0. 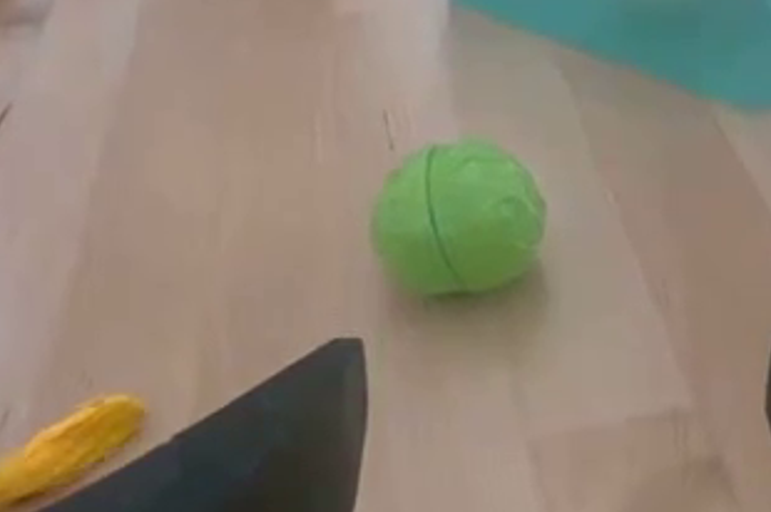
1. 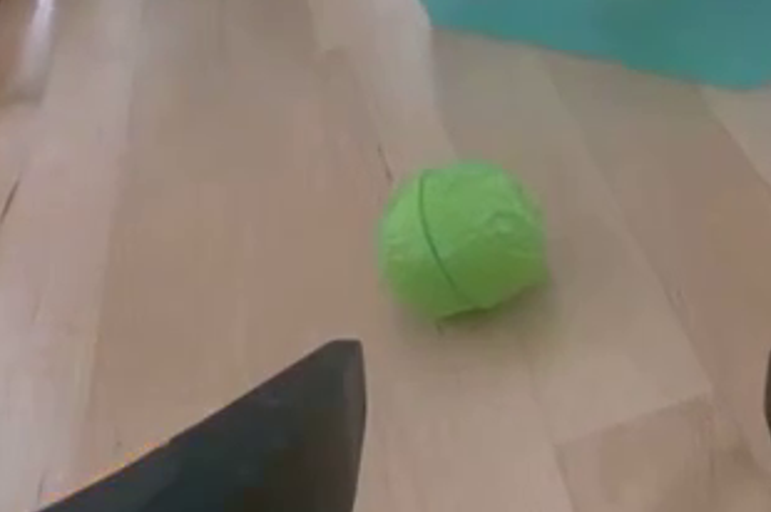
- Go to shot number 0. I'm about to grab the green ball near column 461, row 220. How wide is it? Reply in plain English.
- Probably around 2.1 inches.
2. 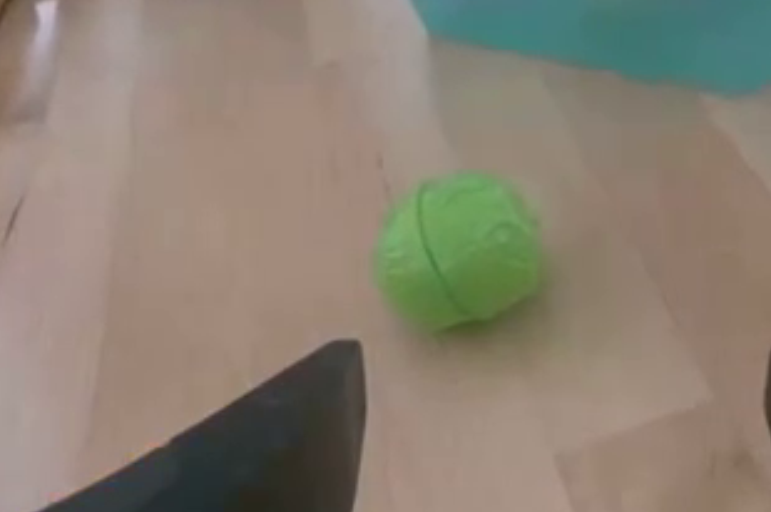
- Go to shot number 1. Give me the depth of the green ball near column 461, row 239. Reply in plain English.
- Estimated at 9.3 inches.
